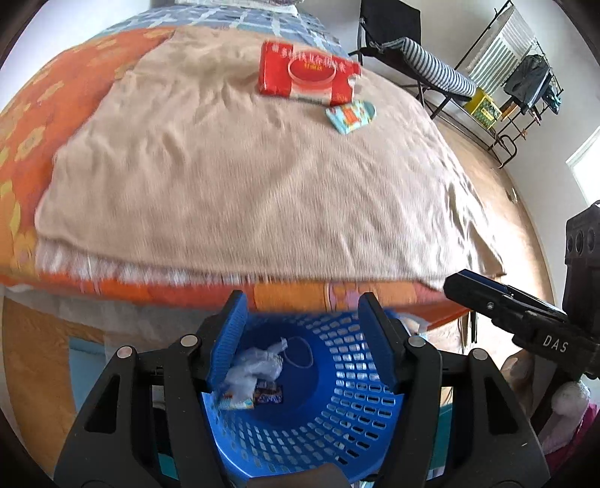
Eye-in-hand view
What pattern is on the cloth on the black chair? It has dark and light stripes.
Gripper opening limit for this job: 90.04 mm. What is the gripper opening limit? 90.04 mm.
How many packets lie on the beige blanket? Two.
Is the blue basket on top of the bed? No, it's below the bed's edge.
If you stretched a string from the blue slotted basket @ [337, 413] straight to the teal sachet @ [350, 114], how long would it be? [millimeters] 450 mm
